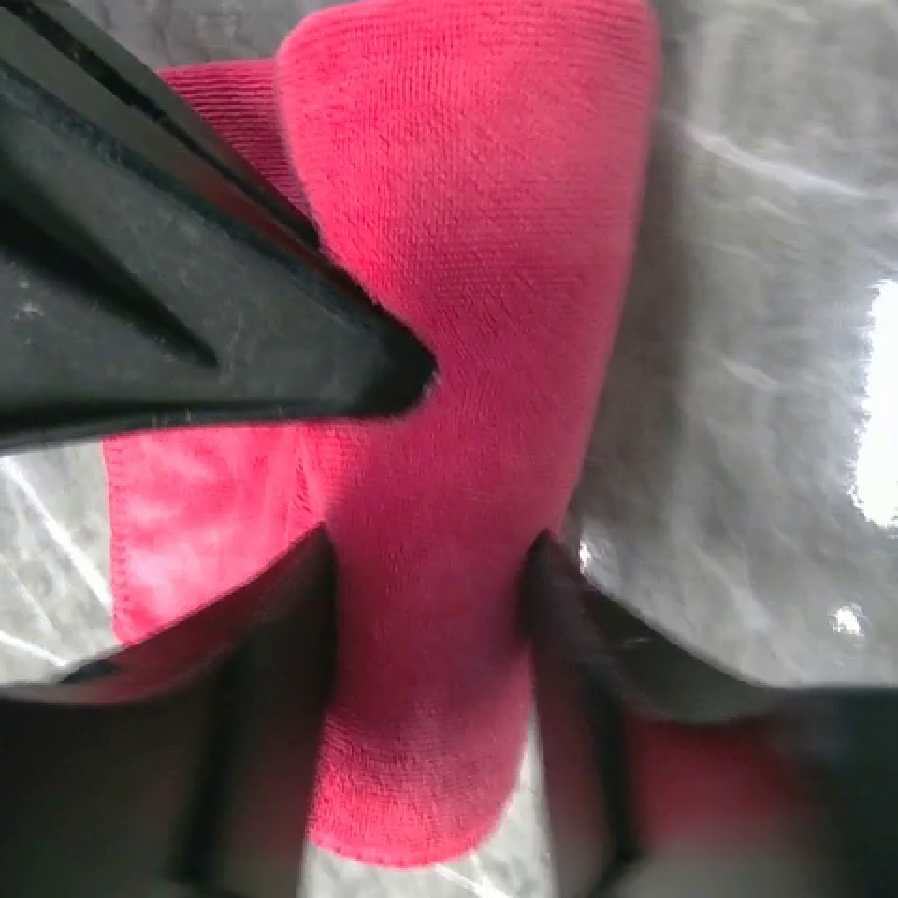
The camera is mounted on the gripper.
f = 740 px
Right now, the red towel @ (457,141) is 76 millimeters from the gripper tips.
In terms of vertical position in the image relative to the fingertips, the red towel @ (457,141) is further up.
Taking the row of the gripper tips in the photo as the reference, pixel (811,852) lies below it.
